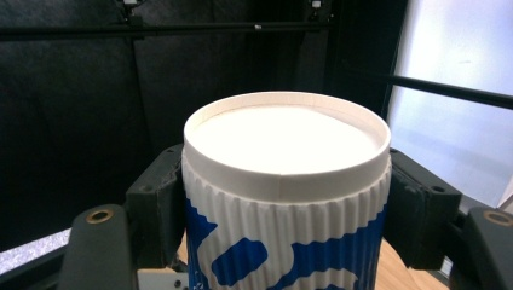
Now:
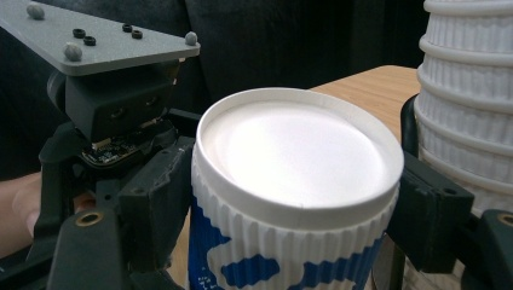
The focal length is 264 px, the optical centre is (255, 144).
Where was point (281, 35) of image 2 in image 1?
hidden
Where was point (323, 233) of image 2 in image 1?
moved
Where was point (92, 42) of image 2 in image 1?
out of view
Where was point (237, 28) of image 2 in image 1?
[187, 94]
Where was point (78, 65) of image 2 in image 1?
out of view
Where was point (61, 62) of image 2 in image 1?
out of view
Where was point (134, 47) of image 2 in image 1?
out of view
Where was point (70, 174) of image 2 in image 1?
out of view
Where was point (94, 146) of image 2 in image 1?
out of view
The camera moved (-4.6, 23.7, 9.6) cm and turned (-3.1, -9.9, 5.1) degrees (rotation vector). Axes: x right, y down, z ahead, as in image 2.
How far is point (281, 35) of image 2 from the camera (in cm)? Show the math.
In image 1: hidden, so can't triangulate
Depth ≈ 126.0 cm
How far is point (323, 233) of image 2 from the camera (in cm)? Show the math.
In image 1: it moved, so can't triangulate
Depth ≈ 5.5 cm
